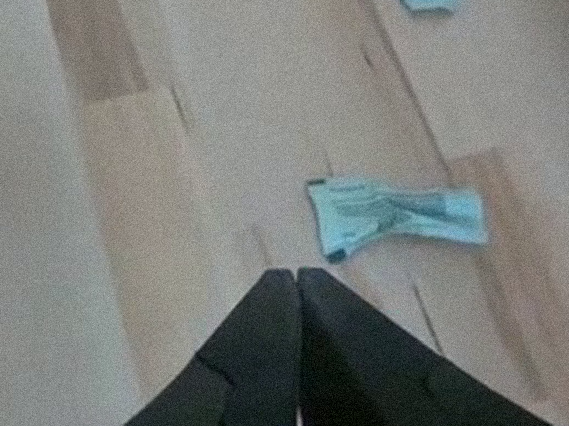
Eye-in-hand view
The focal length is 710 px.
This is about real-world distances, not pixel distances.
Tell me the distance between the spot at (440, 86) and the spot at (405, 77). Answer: 0.6 in
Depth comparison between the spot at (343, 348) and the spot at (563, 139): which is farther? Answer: The spot at (563, 139)
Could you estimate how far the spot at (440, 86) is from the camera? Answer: 11.3 in
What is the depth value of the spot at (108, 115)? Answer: 10.2 in
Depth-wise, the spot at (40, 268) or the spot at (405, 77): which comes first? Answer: The spot at (40, 268)
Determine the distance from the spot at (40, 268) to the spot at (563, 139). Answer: 8.0 in
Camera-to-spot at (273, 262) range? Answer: 9.9 in
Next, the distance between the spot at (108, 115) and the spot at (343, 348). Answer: 7.9 in
